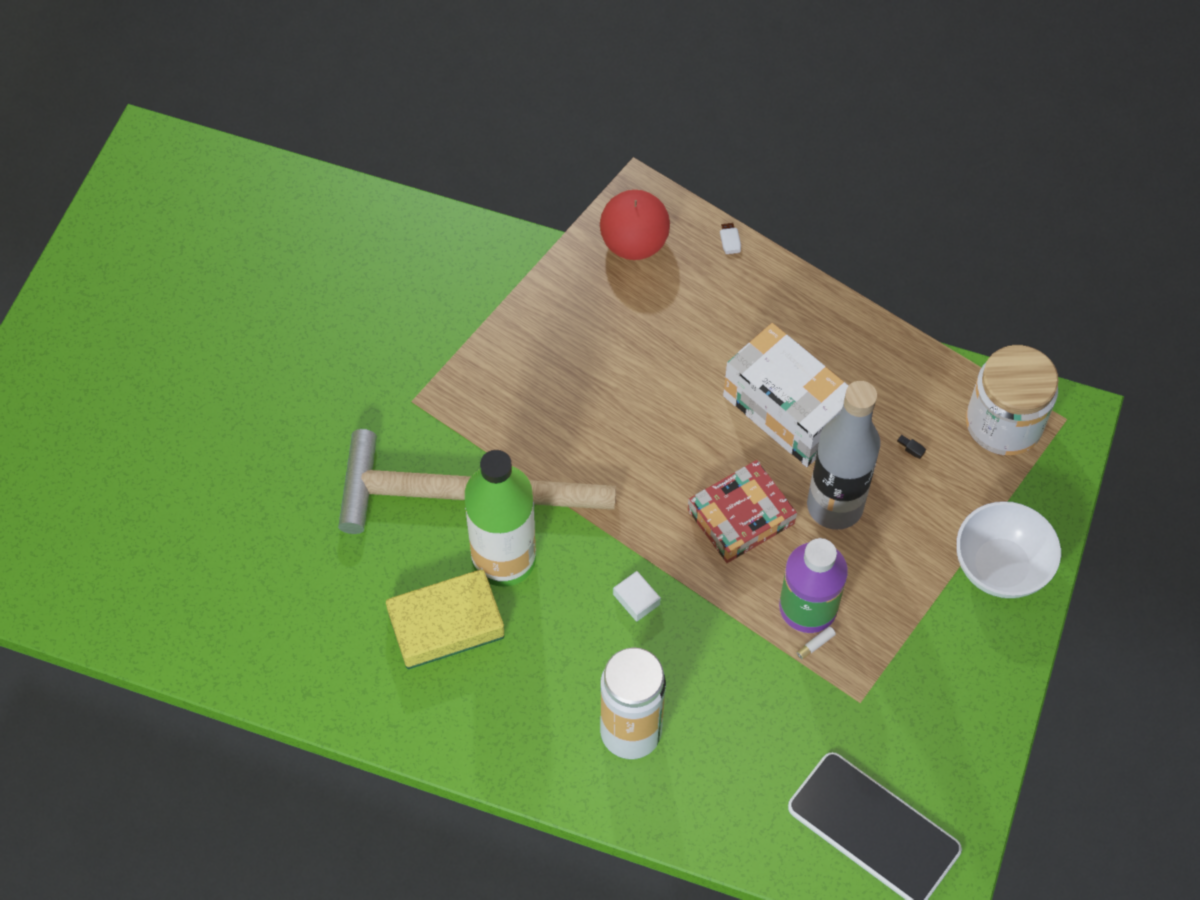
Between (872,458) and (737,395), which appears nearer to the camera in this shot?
(872,458)

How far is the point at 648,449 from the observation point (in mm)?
2176

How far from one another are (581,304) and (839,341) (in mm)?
287

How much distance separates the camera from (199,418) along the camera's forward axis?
2193mm

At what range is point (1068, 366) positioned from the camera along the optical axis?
2984 mm

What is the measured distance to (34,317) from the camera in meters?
2.253

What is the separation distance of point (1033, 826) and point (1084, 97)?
1204 millimetres

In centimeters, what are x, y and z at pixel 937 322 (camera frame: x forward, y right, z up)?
(301.9, 49.9, 18.8)

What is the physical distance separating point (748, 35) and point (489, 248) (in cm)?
112.9

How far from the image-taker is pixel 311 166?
235.1cm

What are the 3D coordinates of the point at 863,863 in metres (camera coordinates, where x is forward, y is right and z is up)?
(1.955, 0.252, -0.396)

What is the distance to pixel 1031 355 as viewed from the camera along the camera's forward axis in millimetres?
2116

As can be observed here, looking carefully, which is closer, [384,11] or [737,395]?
[737,395]

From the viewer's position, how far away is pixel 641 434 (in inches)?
86.00

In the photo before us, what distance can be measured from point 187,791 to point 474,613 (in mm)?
798

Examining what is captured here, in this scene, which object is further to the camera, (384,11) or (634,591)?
(384,11)

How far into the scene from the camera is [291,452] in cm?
217.4
